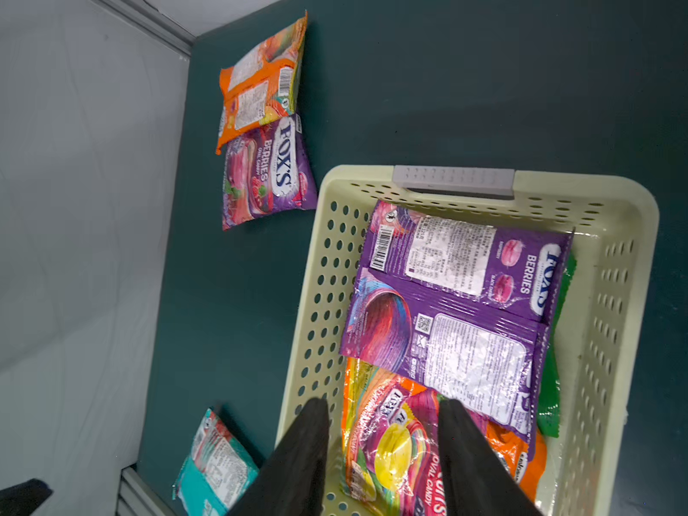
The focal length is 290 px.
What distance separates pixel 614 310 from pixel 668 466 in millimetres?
115

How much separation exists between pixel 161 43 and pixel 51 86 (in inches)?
6.82

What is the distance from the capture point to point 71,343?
0.501 meters

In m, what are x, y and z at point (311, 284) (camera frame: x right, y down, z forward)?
(-0.024, 0.020, 0.242)

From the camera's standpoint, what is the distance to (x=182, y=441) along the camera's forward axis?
477mm

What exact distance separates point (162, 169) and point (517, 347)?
1.992 feet

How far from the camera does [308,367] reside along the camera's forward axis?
25.5cm

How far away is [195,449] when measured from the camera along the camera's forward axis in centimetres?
42.2

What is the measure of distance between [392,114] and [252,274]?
0.265 m

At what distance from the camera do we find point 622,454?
0.580 ft

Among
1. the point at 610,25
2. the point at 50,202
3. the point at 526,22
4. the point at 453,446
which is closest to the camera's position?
the point at 453,446

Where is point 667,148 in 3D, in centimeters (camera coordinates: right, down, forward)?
(22.4, -7.1, 17.3)

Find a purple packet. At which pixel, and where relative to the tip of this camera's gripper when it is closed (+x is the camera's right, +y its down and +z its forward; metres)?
[446,312], offset (0.064, -0.012, 0.110)

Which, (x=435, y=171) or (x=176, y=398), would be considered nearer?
(x=435, y=171)

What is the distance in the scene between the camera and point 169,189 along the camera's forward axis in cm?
56.4

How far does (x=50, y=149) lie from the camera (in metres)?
0.461

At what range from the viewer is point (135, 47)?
513mm

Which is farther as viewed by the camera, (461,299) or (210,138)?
(210,138)
